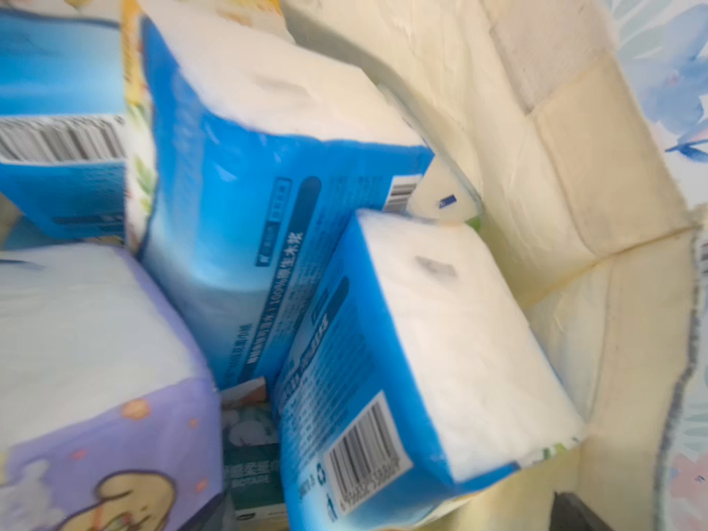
If the camera pans right, does the lilac pack at pixel 73,433 leave the frame earlier or later than whatever is at the centre right now?
a: earlier
b: later
Answer:
a
Suppose the lilac pack at pixel 73,433 gets nudged to the left in the picture; would it end up more centred?
a: no
b: yes
Answer:
a
To drag the white-and-blue tissue pack at pixel 421,400 away from the blue pack at pixel 21,72, should I pull it rightward in the picture?
a: yes
b: no
Answer:
a
With pixel columns counted from the left edge, is the centre column minus the blue pack at pixel 21,72's column negative or positive?
a: negative
b: positive
Answer:
b
